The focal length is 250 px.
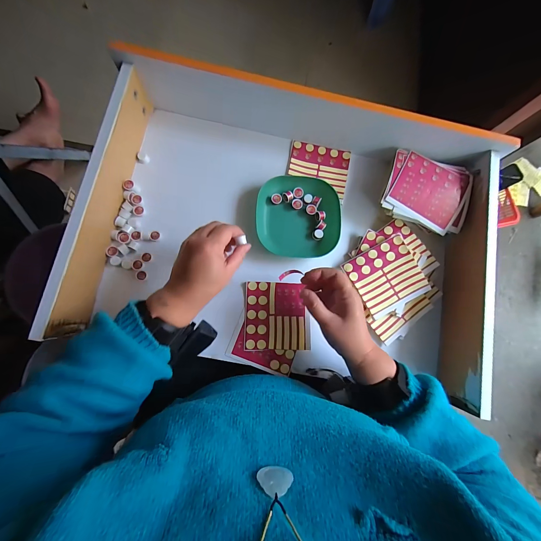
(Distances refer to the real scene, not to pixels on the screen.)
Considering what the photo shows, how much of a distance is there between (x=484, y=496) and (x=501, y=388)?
3.604 ft

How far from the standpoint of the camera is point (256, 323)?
1.298 feet

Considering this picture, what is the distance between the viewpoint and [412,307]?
411 millimetres

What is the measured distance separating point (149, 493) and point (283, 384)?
0.683 feet

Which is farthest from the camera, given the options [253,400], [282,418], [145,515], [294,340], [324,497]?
[294,340]

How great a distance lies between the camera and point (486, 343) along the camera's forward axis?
0.344 meters

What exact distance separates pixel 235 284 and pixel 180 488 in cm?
26.3

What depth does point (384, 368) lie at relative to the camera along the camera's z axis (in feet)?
1.005

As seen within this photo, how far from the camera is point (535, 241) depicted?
1.084 m

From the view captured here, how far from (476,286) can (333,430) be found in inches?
12.26

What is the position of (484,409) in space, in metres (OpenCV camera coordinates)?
(0.278, 0.181, 0.327)

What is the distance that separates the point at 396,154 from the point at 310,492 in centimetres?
45.8

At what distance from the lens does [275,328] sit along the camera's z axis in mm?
398

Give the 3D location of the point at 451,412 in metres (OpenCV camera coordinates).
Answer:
(0.205, 0.160, 0.284)

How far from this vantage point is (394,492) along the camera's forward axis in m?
0.184

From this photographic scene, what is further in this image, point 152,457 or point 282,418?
point 282,418

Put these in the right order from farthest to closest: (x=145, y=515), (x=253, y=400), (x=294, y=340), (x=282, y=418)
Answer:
(x=294, y=340), (x=253, y=400), (x=282, y=418), (x=145, y=515)

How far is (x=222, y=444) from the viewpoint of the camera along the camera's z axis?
8.29 inches

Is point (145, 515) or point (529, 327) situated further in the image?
point (529, 327)

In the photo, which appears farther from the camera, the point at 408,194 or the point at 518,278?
the point at 518,278

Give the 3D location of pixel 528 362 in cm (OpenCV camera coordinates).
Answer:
(104.9, 37.6, 102.5)

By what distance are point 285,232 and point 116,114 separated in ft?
0.970

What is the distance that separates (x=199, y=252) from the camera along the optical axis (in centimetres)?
28.6
